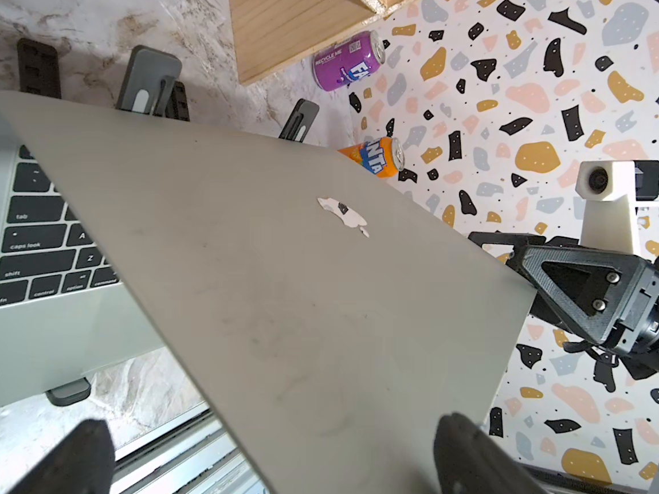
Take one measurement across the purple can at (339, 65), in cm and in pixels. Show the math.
True size ~ 12.2 cm
Edge pixels: (314, 77), (383, 45)
Apparent size = sqrt((383 - 314)**2 + (77 - 45)**2) = 76 px
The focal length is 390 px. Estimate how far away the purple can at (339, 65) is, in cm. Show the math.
Distance from the camera = focal length * true size / apparent size = 390 * 12.2 / 76 = 62.6 cm
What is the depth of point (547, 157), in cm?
66.4
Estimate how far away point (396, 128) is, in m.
0.812
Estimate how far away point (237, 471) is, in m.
0.429
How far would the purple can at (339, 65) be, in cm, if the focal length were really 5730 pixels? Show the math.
Distance from the camera = focal length * true size / apparent size = 5730 * 12.2 / 76 = 919.8 cm
